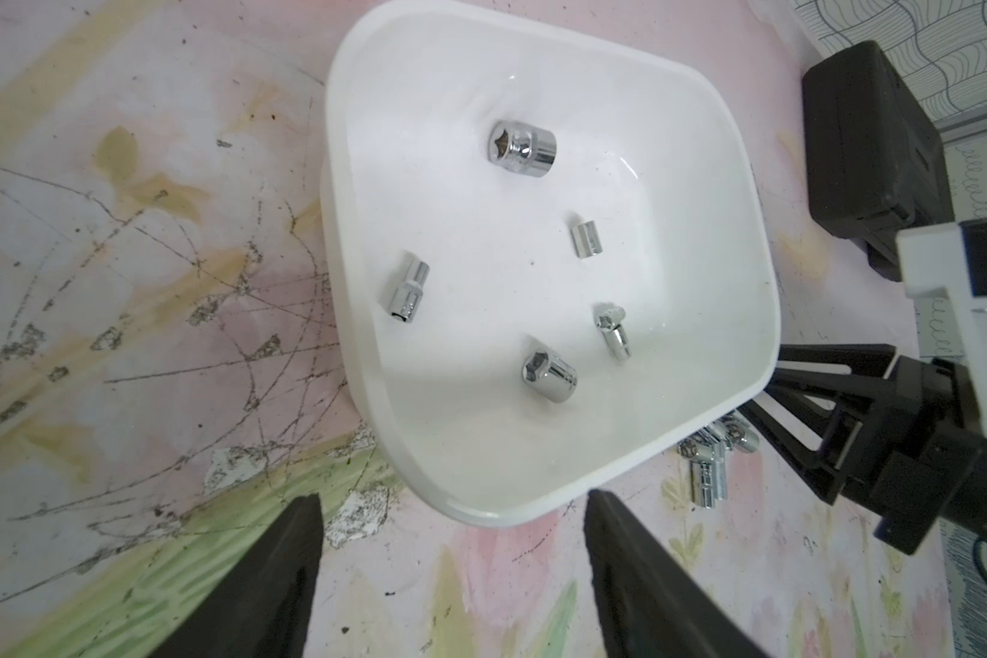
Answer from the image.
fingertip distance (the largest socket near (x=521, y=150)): 17.0 cm
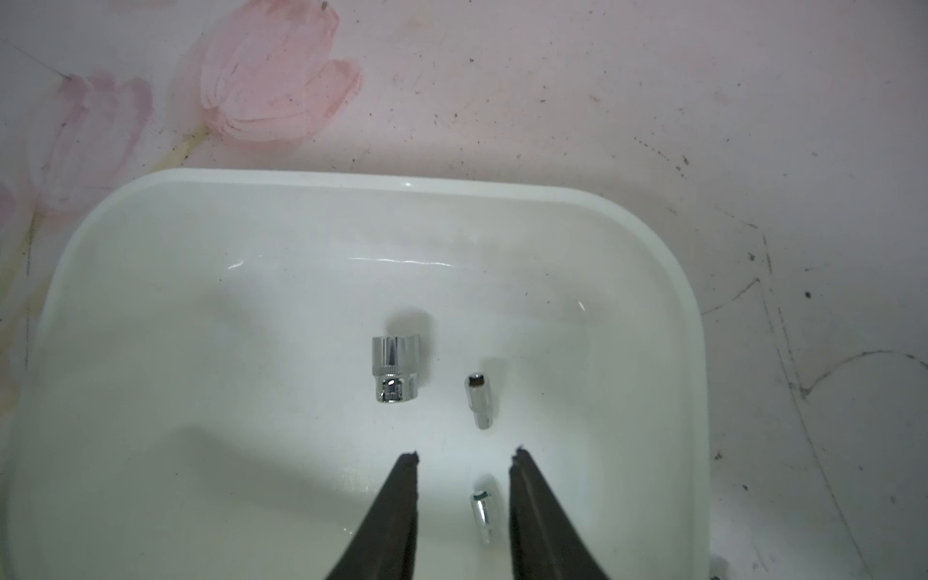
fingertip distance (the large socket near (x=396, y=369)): 8.5 cm
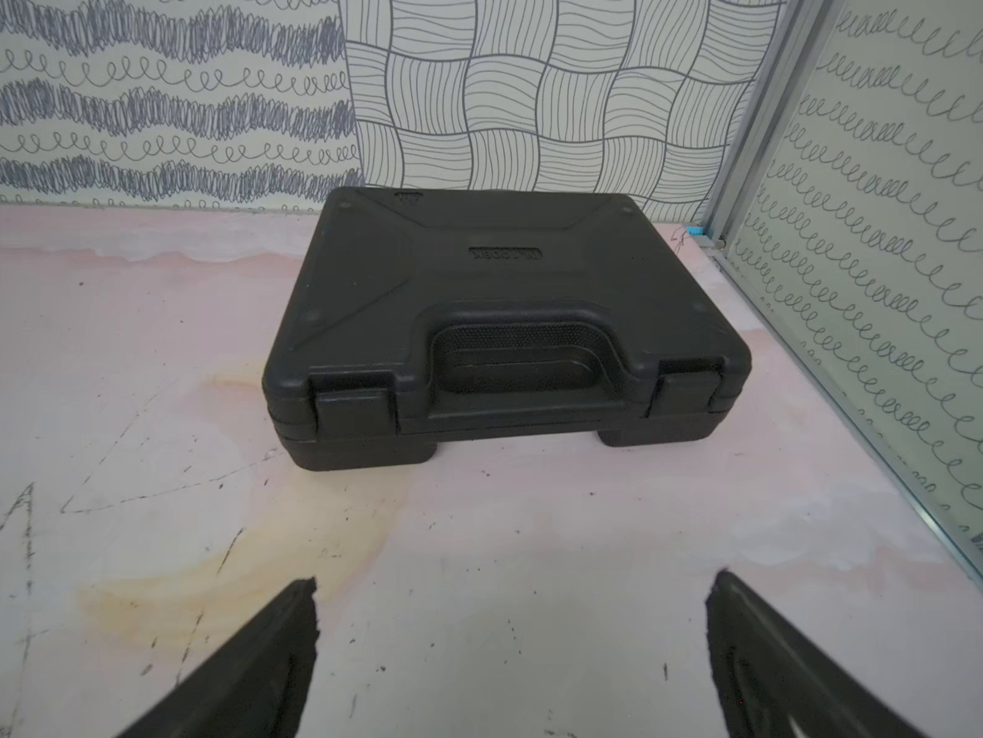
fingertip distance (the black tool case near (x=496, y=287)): 15.6 cm
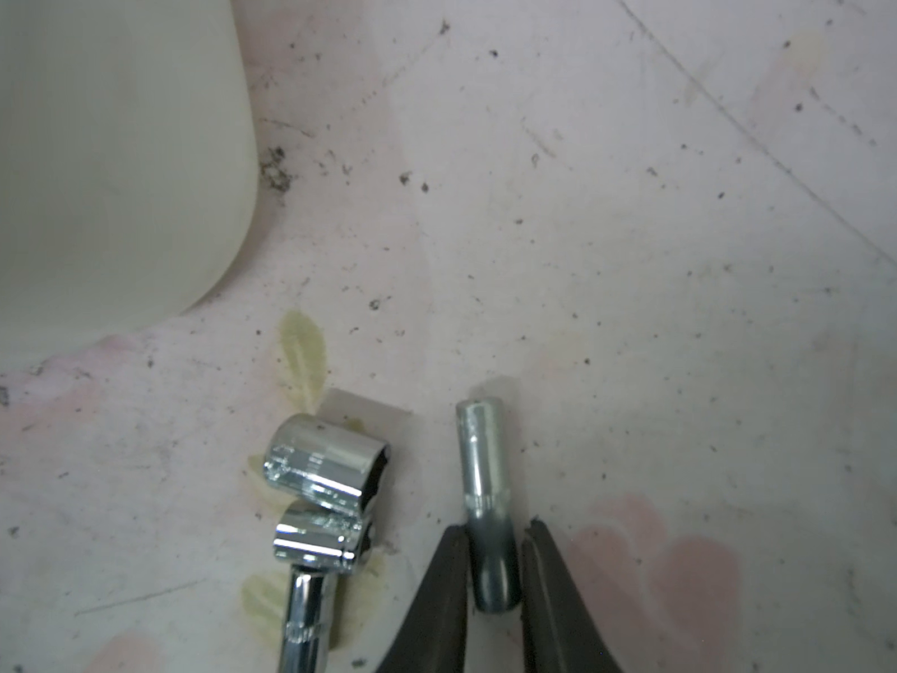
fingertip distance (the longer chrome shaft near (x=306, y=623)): 4.9 cm
